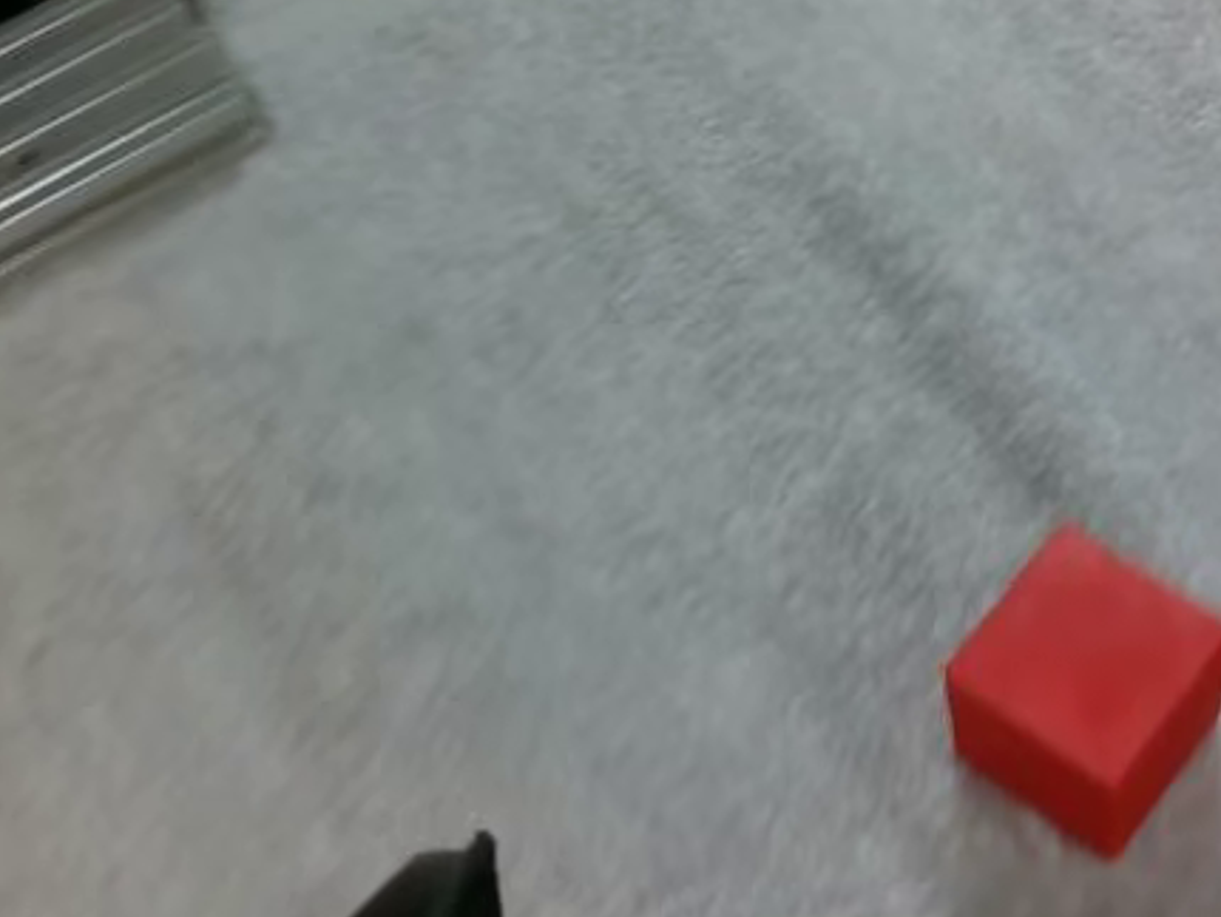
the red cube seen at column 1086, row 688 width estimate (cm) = 4.9
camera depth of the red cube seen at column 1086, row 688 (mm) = 312
